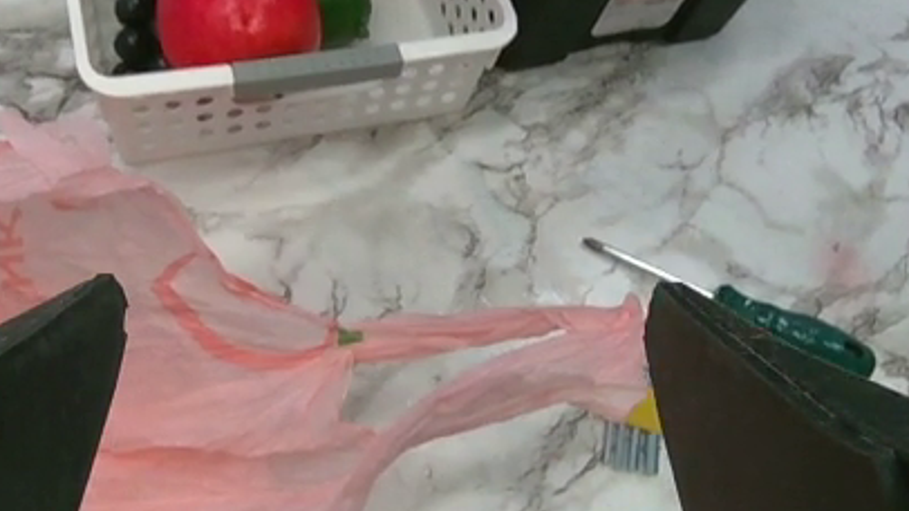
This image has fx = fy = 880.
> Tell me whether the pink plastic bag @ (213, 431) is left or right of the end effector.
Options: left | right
left
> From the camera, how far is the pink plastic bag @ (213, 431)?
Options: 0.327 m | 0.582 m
0.327 m
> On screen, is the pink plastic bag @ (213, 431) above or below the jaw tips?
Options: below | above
below
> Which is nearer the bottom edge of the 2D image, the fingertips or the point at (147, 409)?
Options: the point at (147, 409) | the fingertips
the point at (147, 409)
